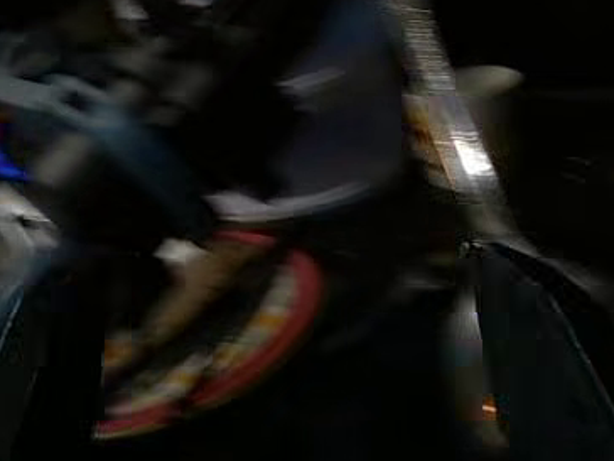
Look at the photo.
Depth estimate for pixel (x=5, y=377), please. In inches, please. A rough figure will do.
3 inches

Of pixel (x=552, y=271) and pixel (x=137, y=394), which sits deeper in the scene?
pixel (x=137, y=394)

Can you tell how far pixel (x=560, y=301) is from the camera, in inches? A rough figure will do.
4 inches

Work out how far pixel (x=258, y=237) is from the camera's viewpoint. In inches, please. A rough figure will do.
19 inches

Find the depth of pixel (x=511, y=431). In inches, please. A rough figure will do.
4 inches

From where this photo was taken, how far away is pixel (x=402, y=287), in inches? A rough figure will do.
17 inches

